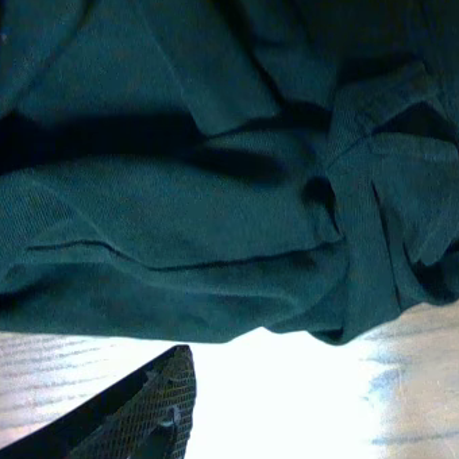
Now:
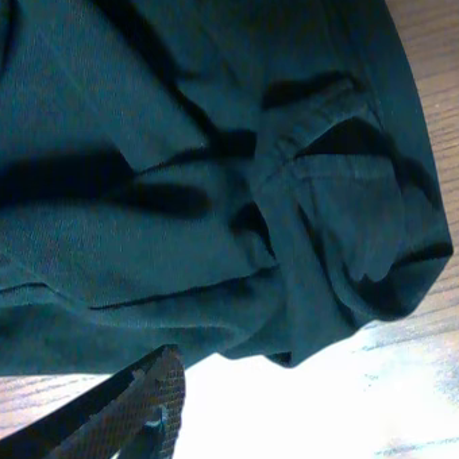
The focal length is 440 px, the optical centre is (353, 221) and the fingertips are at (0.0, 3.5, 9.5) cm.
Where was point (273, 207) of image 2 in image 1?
[346, 180]
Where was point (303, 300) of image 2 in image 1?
[365, 276]
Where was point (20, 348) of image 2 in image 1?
[65, 307]
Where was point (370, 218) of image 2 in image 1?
[435, 200]
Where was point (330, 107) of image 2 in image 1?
[406, 87]
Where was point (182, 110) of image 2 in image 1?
[258, 77]
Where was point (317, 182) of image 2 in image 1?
[391, 160]
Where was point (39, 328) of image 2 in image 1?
[87, 288]
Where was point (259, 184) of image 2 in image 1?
[335, 156]
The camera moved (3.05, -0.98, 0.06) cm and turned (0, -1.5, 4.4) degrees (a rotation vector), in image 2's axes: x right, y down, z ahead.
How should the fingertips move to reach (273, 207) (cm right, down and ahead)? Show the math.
In image 1: (346, 180)
Lens distortion: small
Without the rotation = (346, 180) rotated by (0, 1.5, -4.4) degrees = (354, 180)
Disparity in x = 354 − 273 = 81 px
Pixels from centre = 354 − 353 = 1 px
Depth = (focal length × move right − pixels from centre × move ahead) / disparity = (440 × 3.05 − 1 × 0.06) / 81 = (1342 − 0.06) / 81 = 1341.94 / 81 = 16.6 cm
Right of the camera = (x − centre x) × depth / focal length = (273 − 353) × 16.6 / 440 = -3.0 cm
Down from the camera = (y − centre y) × depth / focal length = (207 − 221) × 16.6 / 440 = -0.5 cm
From the fingertips = (right, down, depth) − fingertips = (-3.0, -0.5, 16.6) − (0.0, 3.5, 9.5) = (-3.0, -4.0, 7.1) cm
Between the fingers? no
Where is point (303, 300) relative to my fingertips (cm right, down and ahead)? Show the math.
In image 1: (365, 276)
Lens distortion: small
Without the rotation = (365, 276) rotated by (0, 1.5, -4.4) degrees = (381, 275)
Disparity in x = 381 − 303 = 78 px
Pixels from centre = 381 − 353 = 28 px
Depth = (focal length × move right − pixels from centre × move ahead) / disparity = (440 × 3.05 − 28 × 0.06) / 78 = (1342 − 1.68) / 78 = 1340.32 / 78 = 17.2 cm
Right of the camera = (x − centre x) × depth / focal length = (303 − 353) × 17.2 / 440 = -2.0 cm
Down from the camera = (y − centre y) × depth / focal length = (300 − 221) × 17.2 / 440 = 3.1 cm
From the fingertips = (right, down, depth) − fingertips = (-2.0, 3.1, 17.2) − (0.0, 3.5, 9.5) = (-2.0, -0.4, 7.7) cm
Between the fingers? no
